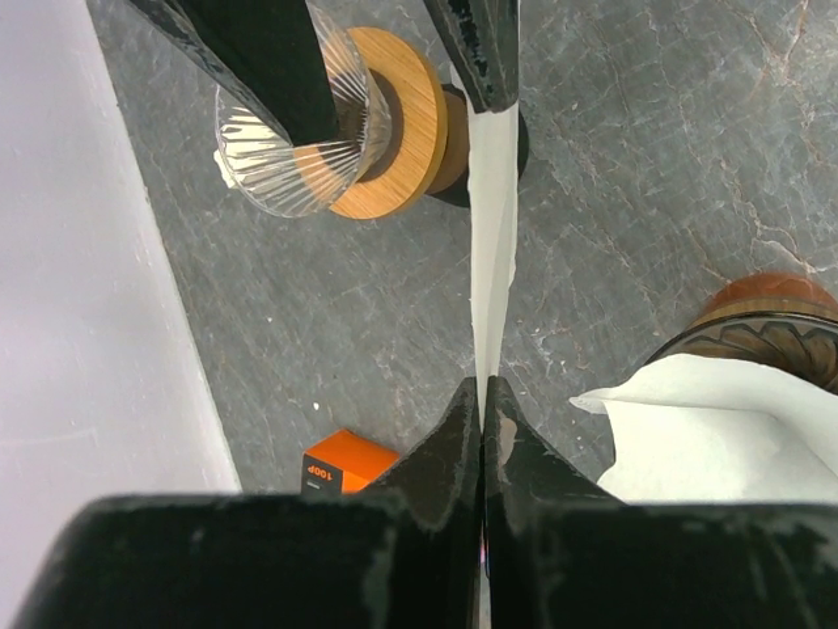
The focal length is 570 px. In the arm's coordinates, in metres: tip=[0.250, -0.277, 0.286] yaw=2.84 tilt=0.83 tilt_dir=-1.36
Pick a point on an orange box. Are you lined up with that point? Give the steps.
Orange box: at (346, 461)
Where the gripper would land if it went straight down: (678, 277)
Error right in the image: about -0.261 m
Error up in the image: about -0.167 m
Image right, in the arm's axes = (cos(yaw), sin(yaw)) = (cos(2.84), sin(2.84)) = (-0.955, 0.297)
Image up, in the arm's axes = (-sin(yaw), cos(yaw)) = (-0.297, -0.955)
Move = error right * image right + error up * image up = -0.261 * (-0.955, 0.297) + (-0.167) * (-0.297, -0.955) = (0.299, 0.082) m
Target = tip + move = (0.250, -0.277) + (0.299, 0.082) = (0.549, -0.195) m
Distance to move = sqrt(0.299^2 + 0.082^2) = 0.310 m
Lined up (within 0.02 m)? 0.310 >= 0.02, so no
